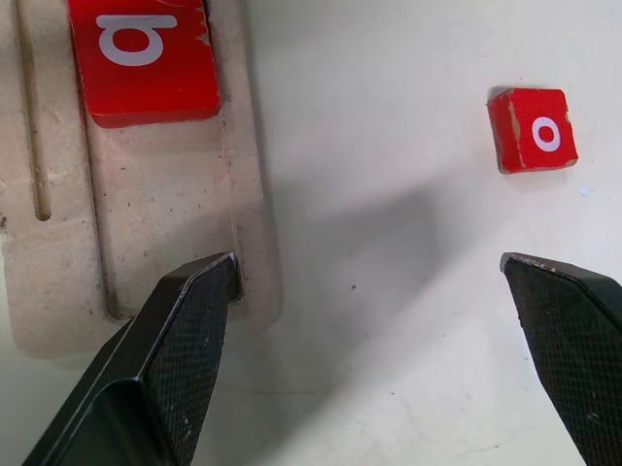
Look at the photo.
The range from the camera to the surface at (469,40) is 17.0 centimetres.
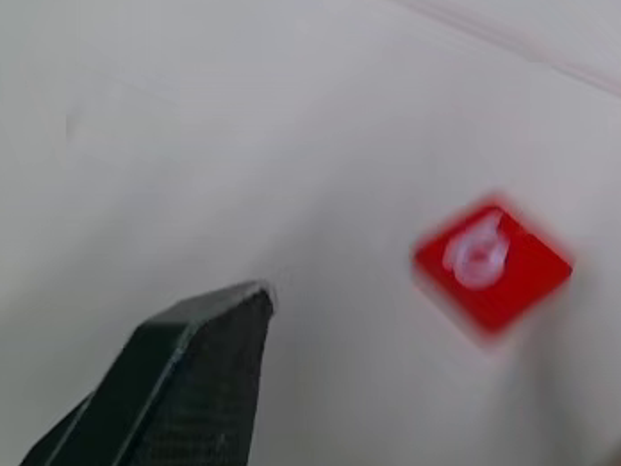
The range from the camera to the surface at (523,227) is 19.7 centimetres.
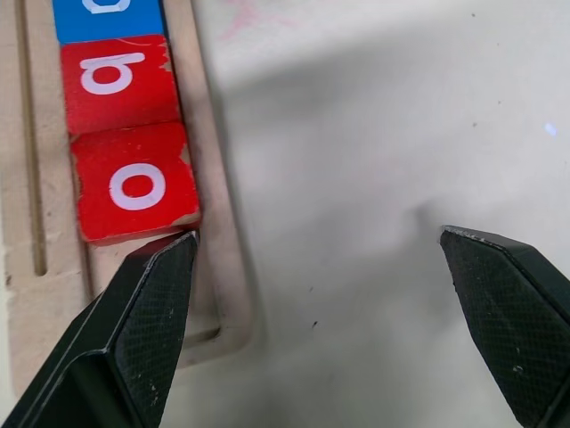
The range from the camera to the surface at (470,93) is 15.2 centimetres.
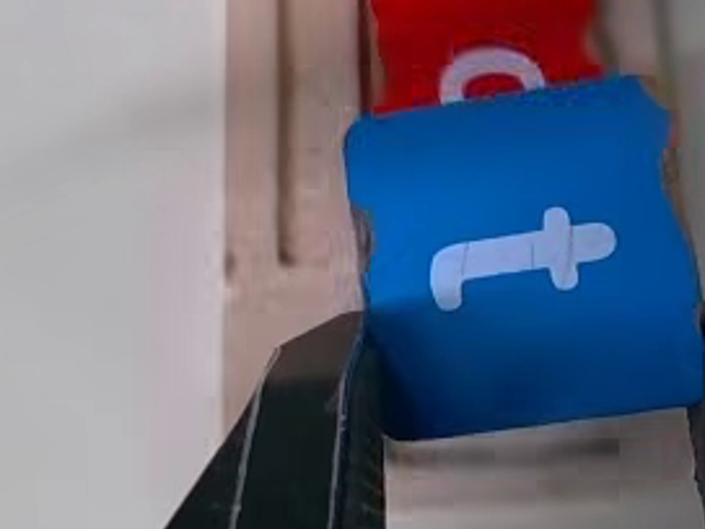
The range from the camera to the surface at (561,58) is 13.9 centimetres.
